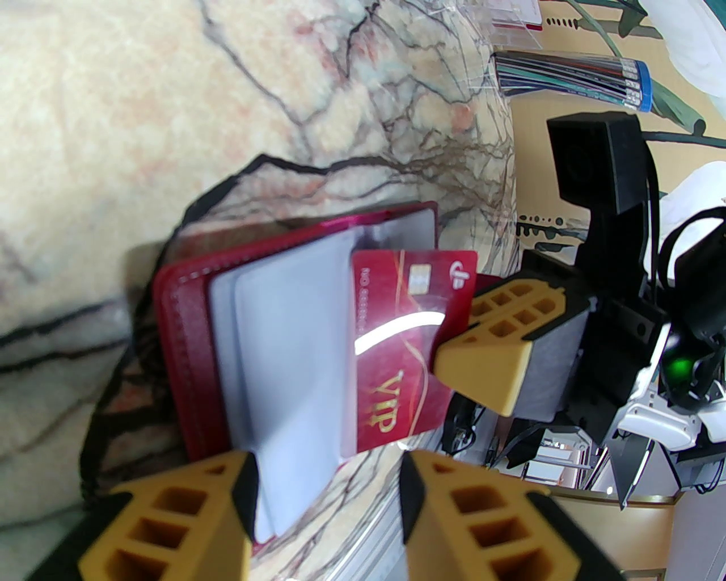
how far the card holder near (175, 340) from the red card near (397, 340) Around 0.087 m.
Where along the depth axis is the red card near (397, 340), counting from the camera? It's about 0.136 m away.
In this image, which is closer: the surface at (321, 96) or the card holder near (175, 340)? Should be the card holder near (175, 340).
How far is the surface at (344, 548) to the surface at (358, 338)? Somewhere around 0.140 m.
Distance of the surface at (267, 543) from the lens? It's about 0.114 m away.
